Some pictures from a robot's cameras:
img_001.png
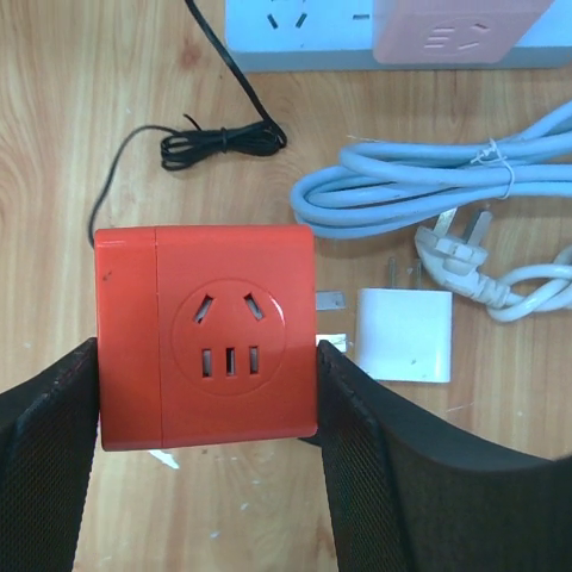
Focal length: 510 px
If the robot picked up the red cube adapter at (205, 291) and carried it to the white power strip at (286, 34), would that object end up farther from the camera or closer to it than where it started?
Farther.
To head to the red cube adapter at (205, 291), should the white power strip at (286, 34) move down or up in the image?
Down.
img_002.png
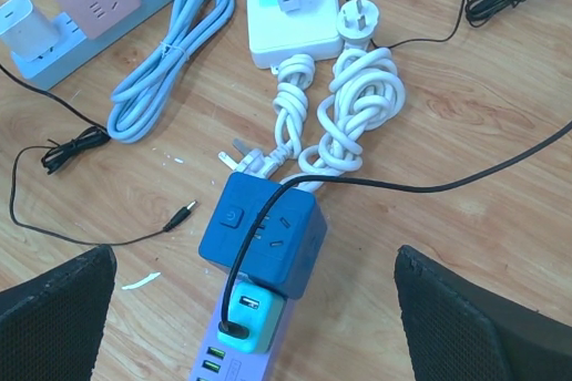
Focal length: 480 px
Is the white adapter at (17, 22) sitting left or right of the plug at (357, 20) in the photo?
Left.
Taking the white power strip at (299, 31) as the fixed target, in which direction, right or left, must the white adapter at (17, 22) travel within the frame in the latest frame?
Right.
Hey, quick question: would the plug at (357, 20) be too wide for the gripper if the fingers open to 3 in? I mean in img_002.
No.
